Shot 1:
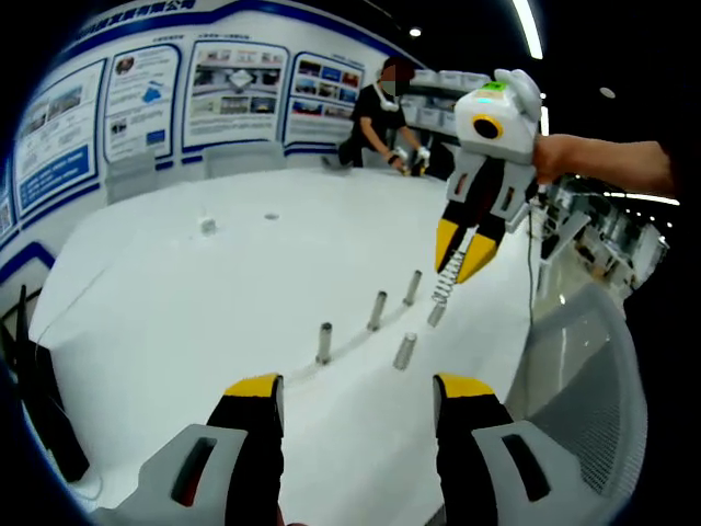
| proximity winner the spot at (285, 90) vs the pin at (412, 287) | pin at (412, 287) |
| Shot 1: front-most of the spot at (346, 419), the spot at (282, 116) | spot at (346, 419) |
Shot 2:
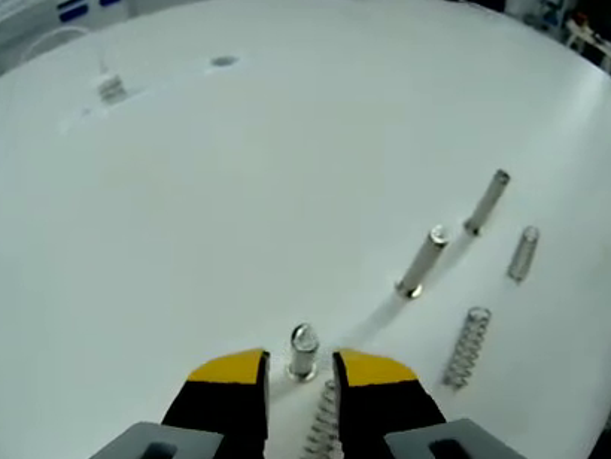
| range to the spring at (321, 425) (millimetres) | 143 |
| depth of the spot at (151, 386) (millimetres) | 148 |
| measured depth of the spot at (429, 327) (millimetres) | 179 |
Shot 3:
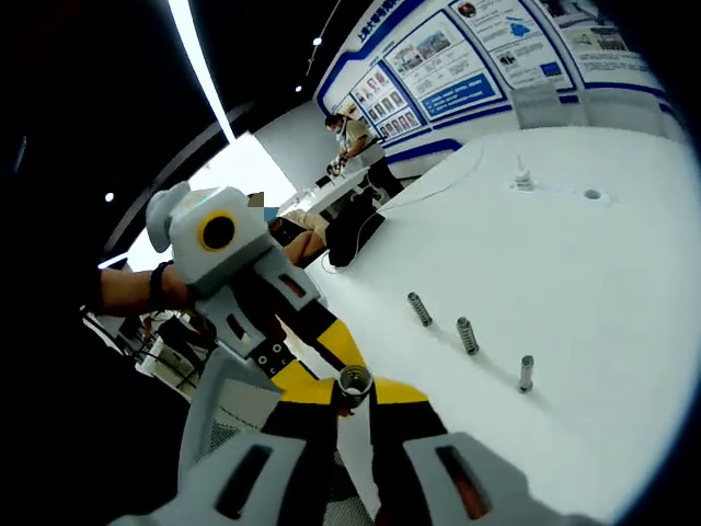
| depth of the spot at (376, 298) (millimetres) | 430 |
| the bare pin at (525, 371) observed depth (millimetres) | 140 |
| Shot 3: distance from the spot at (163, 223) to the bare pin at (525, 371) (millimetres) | 296 |
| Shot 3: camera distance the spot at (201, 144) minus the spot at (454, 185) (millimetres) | 2251 |
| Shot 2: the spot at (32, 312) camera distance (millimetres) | 161 |
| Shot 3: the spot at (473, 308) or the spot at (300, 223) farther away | spot at (300, 223) |
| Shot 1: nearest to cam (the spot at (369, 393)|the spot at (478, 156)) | spot at (478, 156) |
